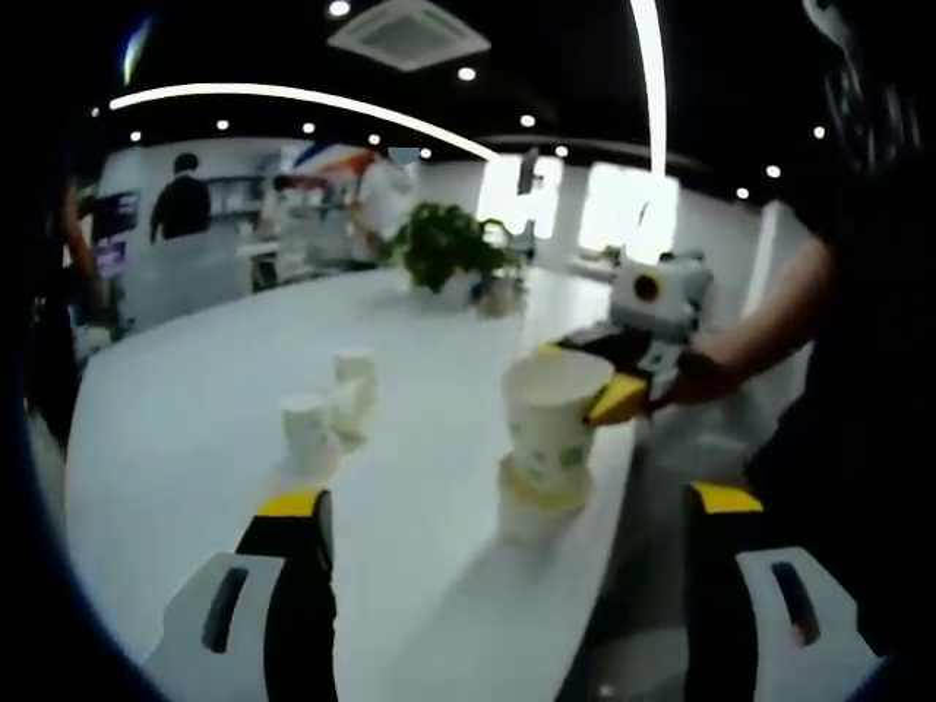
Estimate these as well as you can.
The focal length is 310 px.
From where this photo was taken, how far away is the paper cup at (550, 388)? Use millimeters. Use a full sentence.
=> Along the camera's viewing axis, the paper cup at (550, 388) is 182 millimeters out.
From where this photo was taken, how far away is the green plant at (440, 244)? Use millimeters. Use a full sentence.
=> Along the camera's viewing axis, the green plant at (440, 244) is 738 millimeters out.
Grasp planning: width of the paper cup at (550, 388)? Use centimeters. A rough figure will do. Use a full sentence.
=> A gripper closing on the paper cup at (550, 388) needs an opening of about 5 centimeters.
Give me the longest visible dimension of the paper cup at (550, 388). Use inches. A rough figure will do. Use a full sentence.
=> The overall length of the paper cup at (550, 388) works out to 4 inches.
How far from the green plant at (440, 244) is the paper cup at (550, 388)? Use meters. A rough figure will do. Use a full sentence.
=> The distance of the paper cup at (550, 388) from the green plant at (440, 244) is about 0.66 meters.
